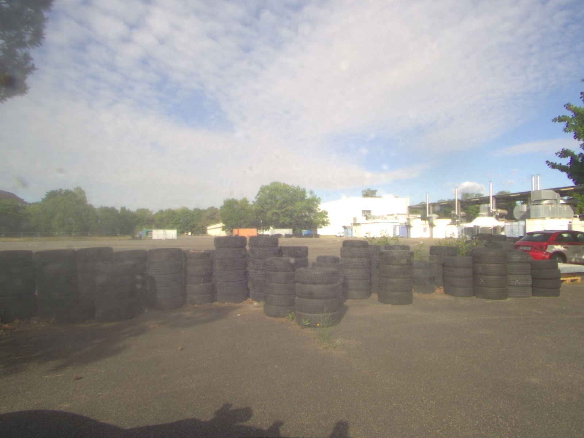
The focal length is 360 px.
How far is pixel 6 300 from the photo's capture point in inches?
231

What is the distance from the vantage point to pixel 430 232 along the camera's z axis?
247 feet

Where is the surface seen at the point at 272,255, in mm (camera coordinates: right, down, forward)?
(-402, 710, 7254)

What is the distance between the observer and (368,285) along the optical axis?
757cm

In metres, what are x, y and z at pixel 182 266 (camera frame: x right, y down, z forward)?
(-2.13, 0.88, 6.89)

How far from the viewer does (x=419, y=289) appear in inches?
339

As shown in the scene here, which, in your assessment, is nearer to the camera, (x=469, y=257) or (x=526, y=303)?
(x=526, y=303)

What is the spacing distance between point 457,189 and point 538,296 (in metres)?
64.0

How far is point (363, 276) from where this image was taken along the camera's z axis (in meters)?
7.58

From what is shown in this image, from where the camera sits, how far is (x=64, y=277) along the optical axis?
6220 mm

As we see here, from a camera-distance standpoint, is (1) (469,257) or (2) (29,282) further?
(1) (469,257)

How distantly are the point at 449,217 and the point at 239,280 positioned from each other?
76867 millimetres

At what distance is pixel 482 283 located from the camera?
8.11 m

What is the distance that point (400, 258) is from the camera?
7.07 m

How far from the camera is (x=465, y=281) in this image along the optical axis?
8.24m

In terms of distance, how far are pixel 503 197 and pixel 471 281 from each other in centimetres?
6218

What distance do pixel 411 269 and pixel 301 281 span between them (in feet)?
9.35

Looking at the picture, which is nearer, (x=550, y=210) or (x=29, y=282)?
(x=29, y=282)

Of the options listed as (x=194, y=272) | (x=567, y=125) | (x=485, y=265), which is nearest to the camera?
(x=194, y=272)

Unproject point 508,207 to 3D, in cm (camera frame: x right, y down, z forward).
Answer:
(3686, -194, 6226)

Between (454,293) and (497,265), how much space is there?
107 centimetres

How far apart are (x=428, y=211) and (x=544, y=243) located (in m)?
64.1

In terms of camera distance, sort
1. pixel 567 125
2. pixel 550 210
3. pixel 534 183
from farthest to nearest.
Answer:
pixel 534 183
pixel 550 210
pixel 567 125
